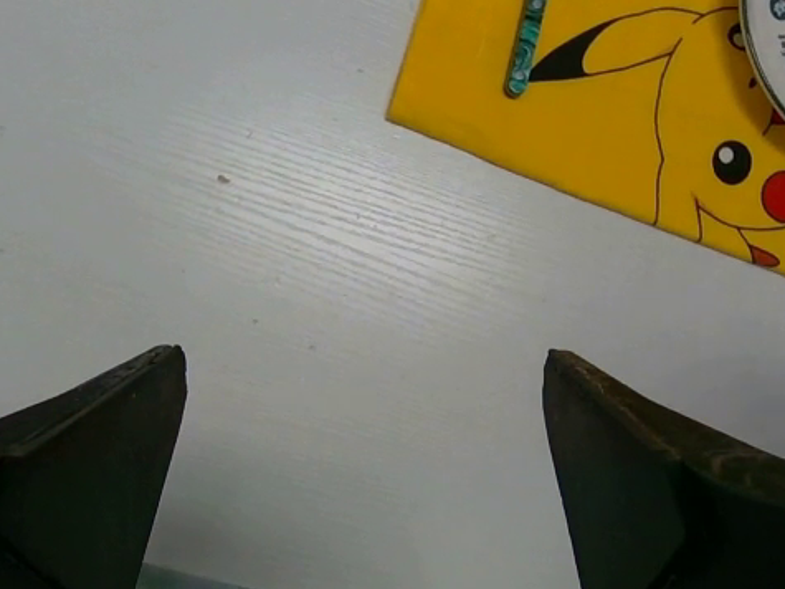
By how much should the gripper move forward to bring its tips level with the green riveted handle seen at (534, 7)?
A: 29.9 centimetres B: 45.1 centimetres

A

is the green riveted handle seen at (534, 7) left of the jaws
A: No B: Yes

A

